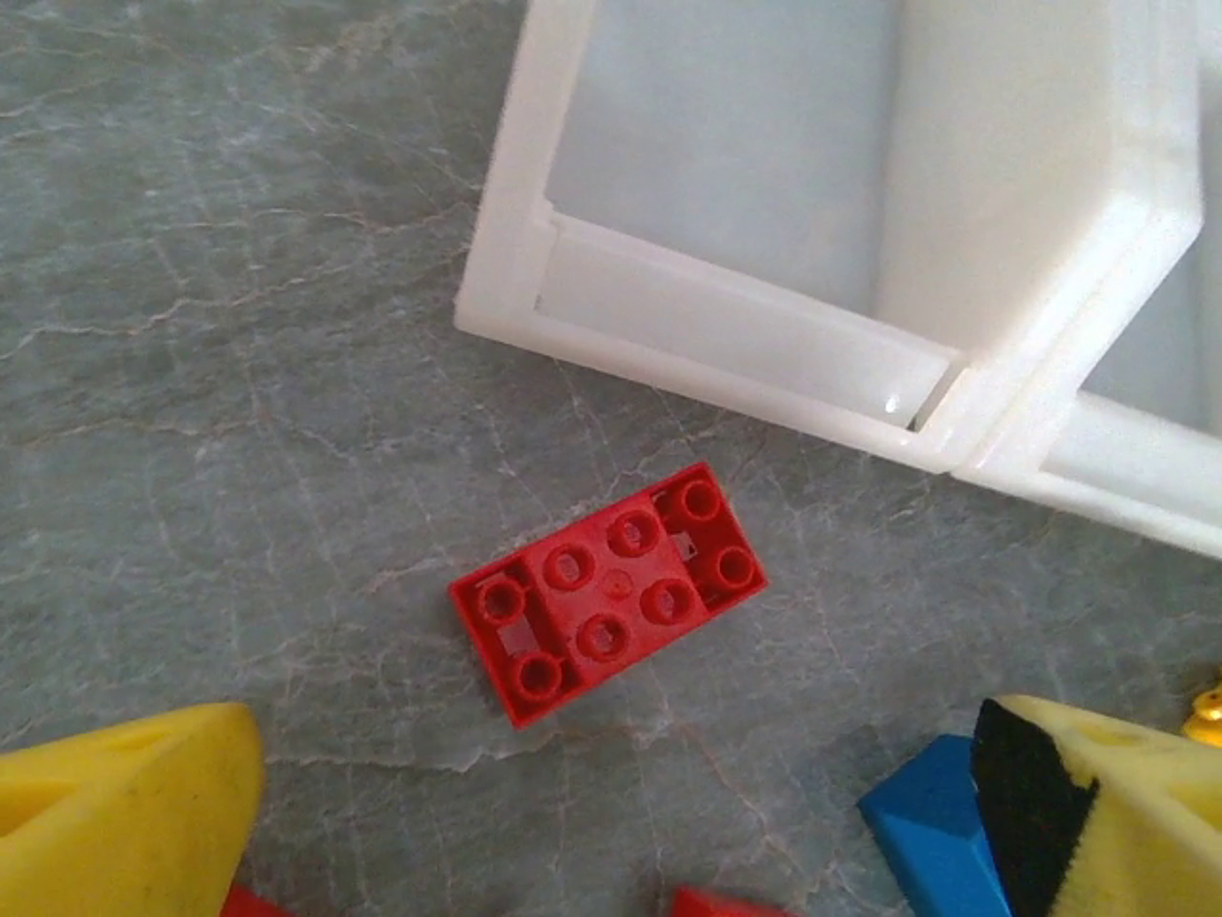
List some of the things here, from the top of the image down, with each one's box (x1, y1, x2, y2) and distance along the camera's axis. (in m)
- white plastic tray: [456, 0, 1199, 470]; 0.221 m
- white plastic tray: [960, 0, 1222, 556]; 0.172 m
- red plastic object: [449, 464, 768, 728]; 0.154 m
- blue plastic block: [859, 736, 1010, 917]; 0.160 m

